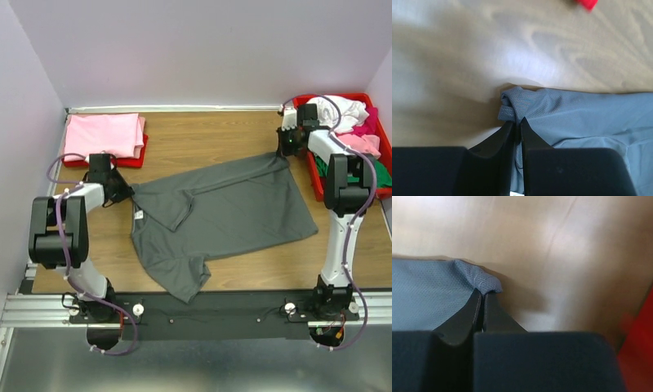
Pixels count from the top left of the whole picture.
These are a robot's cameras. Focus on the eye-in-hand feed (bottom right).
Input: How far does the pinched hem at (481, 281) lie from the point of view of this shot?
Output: approx. 13.9 centimeters
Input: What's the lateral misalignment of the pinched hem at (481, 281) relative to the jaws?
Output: 0.2 centimeters to the left
